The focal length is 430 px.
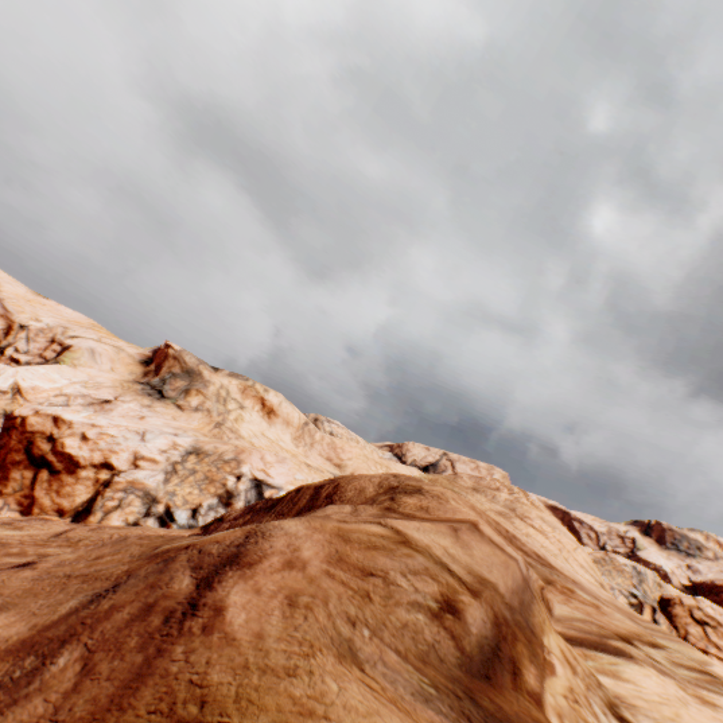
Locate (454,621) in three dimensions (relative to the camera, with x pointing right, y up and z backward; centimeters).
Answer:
(102, -289, -468)

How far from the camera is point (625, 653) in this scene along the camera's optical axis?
622 centimetres

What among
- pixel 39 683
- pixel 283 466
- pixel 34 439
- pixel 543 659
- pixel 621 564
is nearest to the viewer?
pixel 39 683

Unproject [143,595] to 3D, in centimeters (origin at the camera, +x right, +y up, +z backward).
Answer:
(-237, -255, -441)

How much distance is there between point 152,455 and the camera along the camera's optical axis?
911 inches

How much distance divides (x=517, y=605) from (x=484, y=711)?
2247 mm

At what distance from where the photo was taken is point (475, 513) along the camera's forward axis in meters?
9.40

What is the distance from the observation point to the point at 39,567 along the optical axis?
18.6 feet

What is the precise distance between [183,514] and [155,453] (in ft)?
14.1

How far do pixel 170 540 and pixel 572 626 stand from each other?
6.53m

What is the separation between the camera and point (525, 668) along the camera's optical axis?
474cm

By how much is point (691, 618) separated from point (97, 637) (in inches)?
2328

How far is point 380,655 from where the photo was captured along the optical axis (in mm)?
3843

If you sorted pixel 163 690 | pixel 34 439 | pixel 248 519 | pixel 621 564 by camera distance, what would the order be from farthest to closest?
1. pixel 621 564
2. pixel 34 439
3. pixel 248 519
4. pixel 163 690

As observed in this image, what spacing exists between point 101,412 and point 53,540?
2333 centimetres

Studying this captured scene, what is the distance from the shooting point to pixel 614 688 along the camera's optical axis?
5644 mm

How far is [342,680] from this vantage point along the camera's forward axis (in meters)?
2.99

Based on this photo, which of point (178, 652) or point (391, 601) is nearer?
point (178, 652)

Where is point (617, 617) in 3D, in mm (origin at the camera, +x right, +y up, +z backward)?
(4473, -4531, -7604)

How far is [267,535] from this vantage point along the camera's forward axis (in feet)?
18.8

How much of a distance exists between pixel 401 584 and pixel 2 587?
16.2 ft

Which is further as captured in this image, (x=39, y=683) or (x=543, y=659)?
(x=543, y=659)

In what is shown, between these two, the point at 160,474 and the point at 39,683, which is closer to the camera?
the point at 39,683
